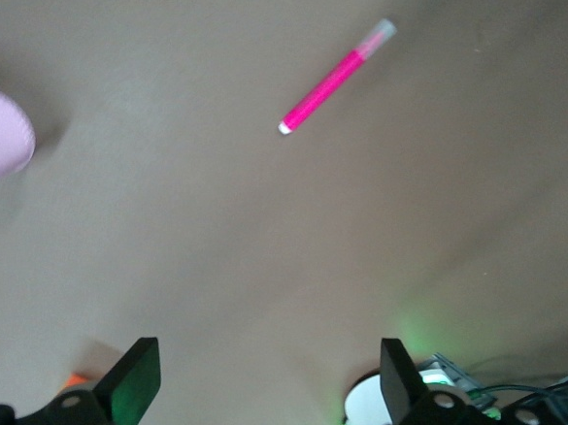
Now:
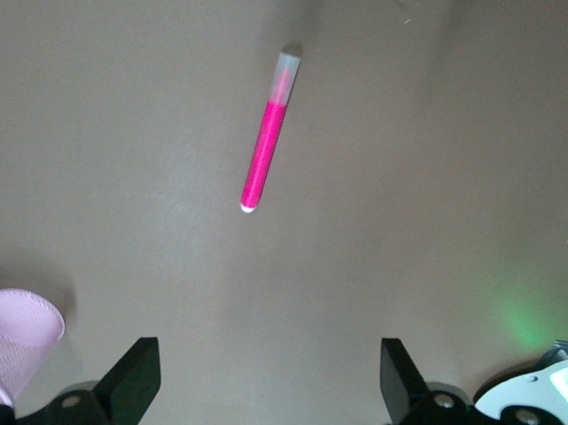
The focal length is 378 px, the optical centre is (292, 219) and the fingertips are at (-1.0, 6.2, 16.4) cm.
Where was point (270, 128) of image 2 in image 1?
[344, 71]
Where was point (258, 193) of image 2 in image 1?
[302, 120]
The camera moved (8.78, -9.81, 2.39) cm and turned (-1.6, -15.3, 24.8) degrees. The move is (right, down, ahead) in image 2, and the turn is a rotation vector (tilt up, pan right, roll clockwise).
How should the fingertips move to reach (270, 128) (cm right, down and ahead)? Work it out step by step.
In image 1: (344, 71)
Lens distortion: small
With the camera's turn undone = (344, 71) rotated by (1.6, 15.3, -24.8) degrees = (375, 20)
Shift in y = 20 − 128 = -108 px
Pixels from centre = 20 − 219 = -199 px
Depth = (focal length × move down − pixels from centre × move ahead) ÷ shift = (378 × (-9.81) − (-199) × 2.39) ÷ (-108) = (-3708.18 − (-475.61)) ÷ (-108) = -3232.57 ÷ (-108) = 29.9 cm
Right of the camera = (x − centre x) × depth ÷ focal length = (270 − 292) × 29.9 ÷ 378 = -1.7 cm
Down from the camera = (y − centre y) × depth ÷ focal length = (128 − 219) × 29.9 ÷ 378 = -7.2 cm
From the fingertips = (right, down, depth) − fingertips = (-1.7, -7.2, 29.9) − (-1.0, 6.2, 16.4) = (-0.7, -13.4, 13.5) cm
Between the fingers? no
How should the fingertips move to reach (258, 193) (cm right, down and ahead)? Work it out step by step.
In image 1: (302, 120)
Lens distortion: small
With the camera's turn undone = (302, 120) rotated by (1.6, 15.3, -24.8) degrees = (356, 89)
Shift in y = 89 − 193 = -104 px
Pixels from centre = 89 − 219 = -130 px
Depth = (focal length × move down − pixels from centre × move ahead) ÷ shift = (378 × (-9.81) − (-130) × 2.39) ÷ (-104) = (-3708.18 − (-310.7)) ÷ (-104) = -3397.48 ÷ (-104) = 32.7 cm
Right of the camera = (x − centre x) × depth ÷ focal length = (258 − 292) × 32.7 ÷ 378 = -2.9 cm
Down from the camera = (y − centre y) × depth ÷ focal length = (193 − 219) × 32.7 ÷ 378 = -2.2 cm
From the fingertips = (right, down, depth) − fingertips = (-2.9, -2.2, 32.7) − (-1.0, 6.2, 16.4) = (-1.9, -8.4, 16.3) cm
Between the fingers? no
